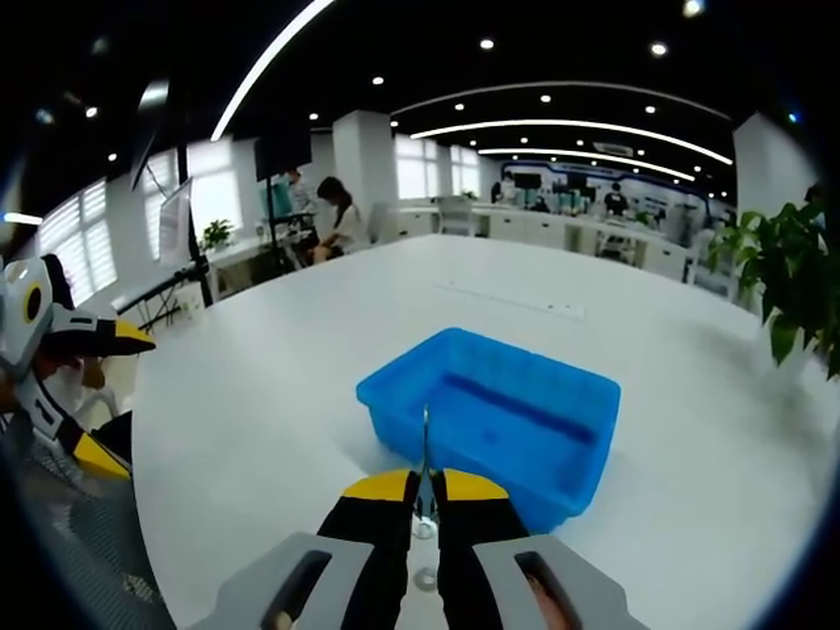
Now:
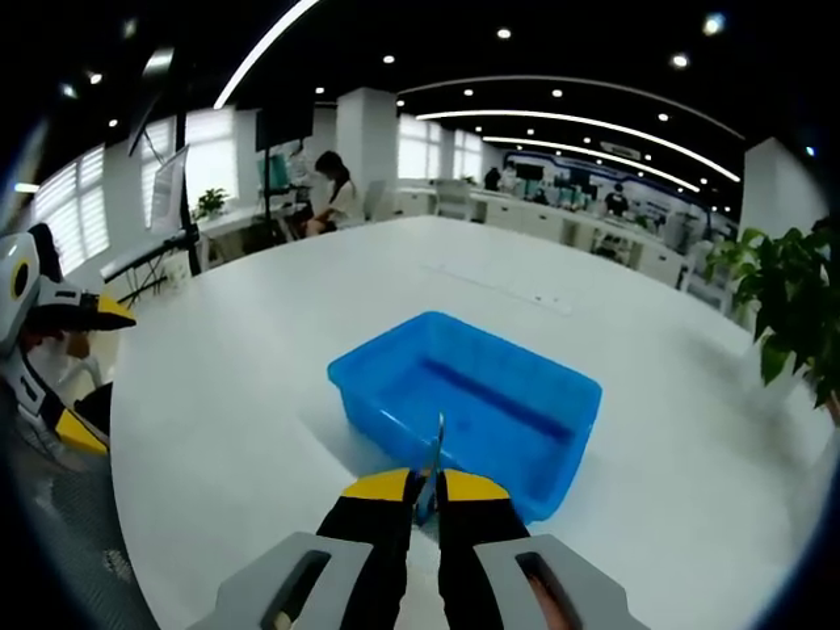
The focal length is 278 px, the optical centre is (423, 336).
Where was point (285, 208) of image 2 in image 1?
[291, 235]
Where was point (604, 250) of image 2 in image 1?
[608, 251]
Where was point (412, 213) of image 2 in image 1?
[417, 232]
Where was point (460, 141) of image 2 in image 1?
[456, 156]
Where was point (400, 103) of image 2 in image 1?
[394, 123]
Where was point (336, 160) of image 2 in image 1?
[337, 185]
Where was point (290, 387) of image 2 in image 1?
[316, 411]
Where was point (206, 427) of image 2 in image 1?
[233, 454]
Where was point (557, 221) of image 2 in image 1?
[559, 227]
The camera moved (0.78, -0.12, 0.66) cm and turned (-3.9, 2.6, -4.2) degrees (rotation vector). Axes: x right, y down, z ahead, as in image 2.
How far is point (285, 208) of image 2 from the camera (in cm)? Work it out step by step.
Match in image 1: (291, 235)
Lens distortion: too large to triangulate
Estimated depth ≈ 184.3 cm
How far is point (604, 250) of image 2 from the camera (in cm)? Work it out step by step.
Match in image 1: (608, 251)
Lens distortion: too large to triangulate
Estimated depth ≈ 338.1 cm
